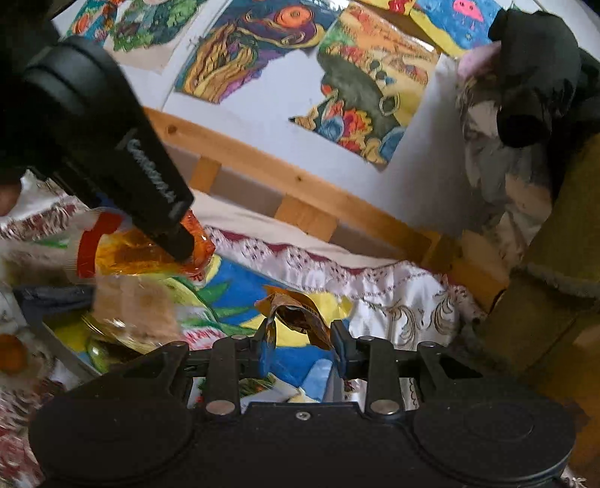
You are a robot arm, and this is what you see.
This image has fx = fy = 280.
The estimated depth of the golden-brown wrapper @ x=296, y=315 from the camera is 5.4 in.
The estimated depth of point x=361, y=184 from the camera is 23.5 in.
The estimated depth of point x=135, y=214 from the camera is 3.4 in.
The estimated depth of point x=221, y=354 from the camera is 3.2 in.
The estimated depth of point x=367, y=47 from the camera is 19.6 in.
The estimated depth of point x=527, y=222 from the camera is 12.1 in.
